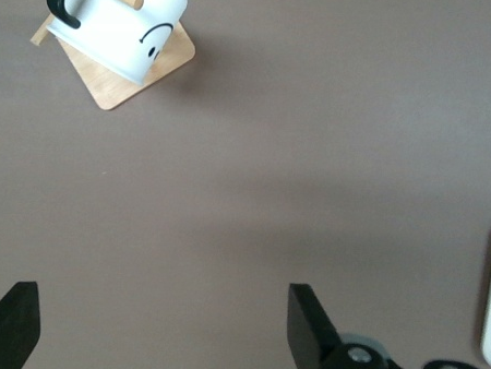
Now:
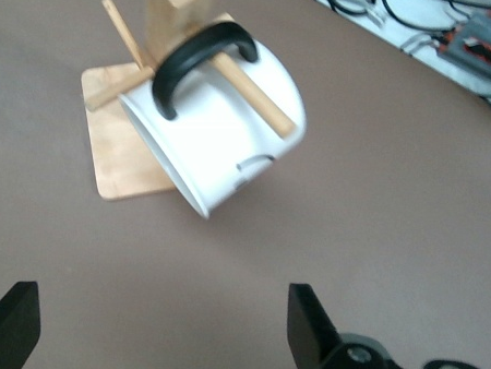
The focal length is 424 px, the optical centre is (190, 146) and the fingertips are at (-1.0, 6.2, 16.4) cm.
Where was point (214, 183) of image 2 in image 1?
[133, 62]
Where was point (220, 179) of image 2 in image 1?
[135, 57]
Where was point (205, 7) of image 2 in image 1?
out of view
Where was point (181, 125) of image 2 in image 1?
[86, 29]
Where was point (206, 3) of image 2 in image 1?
out of view
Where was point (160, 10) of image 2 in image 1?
out of view
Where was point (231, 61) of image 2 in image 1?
out of view
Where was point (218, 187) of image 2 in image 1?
[138, 63]
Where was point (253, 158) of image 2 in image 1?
[150, 30]
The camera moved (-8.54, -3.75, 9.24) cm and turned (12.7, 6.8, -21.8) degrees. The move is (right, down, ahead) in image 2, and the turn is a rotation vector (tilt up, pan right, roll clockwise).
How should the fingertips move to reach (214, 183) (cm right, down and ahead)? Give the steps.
In image 1: (133, 62)
Lens distortion: small
With the camera's turn undone = (133, 62) rotated by (-12.7, -6.8, 21.8) degrees = (102, 130)
Disparity in x = 102 - 214 = -112 px
Pixels from centre = 102 - 190 = -88 px
Depth = (focal length * move right - pixels from centre * move ahead) / disparity = (424 * (-8.54) - (-88) * 9.24) / (-112) = (-3620.96 - (-813.12)) / (-112) = -2807.84 / (-112) = 25.1 cm
Right of the camera = (x - centre x) * depth / focal length = (214 - 190) * 25.1 / 424 = 1.4 cm
Down from the camera = (y - centre y) * depth / focal length = (183 - 146) * 25.1 / 424 = 2.2 cm
From the fingertips = (right, down, depth) - fingertips = (1.4, 2.2, 25.1) - (-1.0, 6.2, 16.4) = (2.4, -4.0, 8.7) cm
Would closing now pinch that exact spot? no
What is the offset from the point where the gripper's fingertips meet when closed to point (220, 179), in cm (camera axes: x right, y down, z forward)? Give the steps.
In image 1: (135, 57)
Lens distortion: small
With the camera's turn undone = (135, 57) rotated by (-12.7, -6.8, 21.8) degrees = (105, 126)
Disparity in x = 105 - 220 = -115 px
Pixels from centre = 105 - 190 = -85 px
Depth = (focal length * move right - pixels from centre * move ahead) / disparity = (424 * (-8.54) - (-85) * 9.24) / (-115) = (-3620.96 - (-785.4)) / (-115) = -2835.56 / (-115) = 24.7 cm
Right of the camera = (x - centre x) * depth / focal length = (220 - 190) * 24.7 / 424 = 1.7 cm
Down from the camera = (y - centre y) * depth / focal length = (179 - 146) * 24.7 / 424 = 1.9 cm
From the fingertips = (right, down, depth) - fingertips = (1.7, 1.9, 24.7) - (-1.0, 6.2, 16.4) = (2.7, -4.3, 8.3) cm
Would closing now pinch that exact spot? no
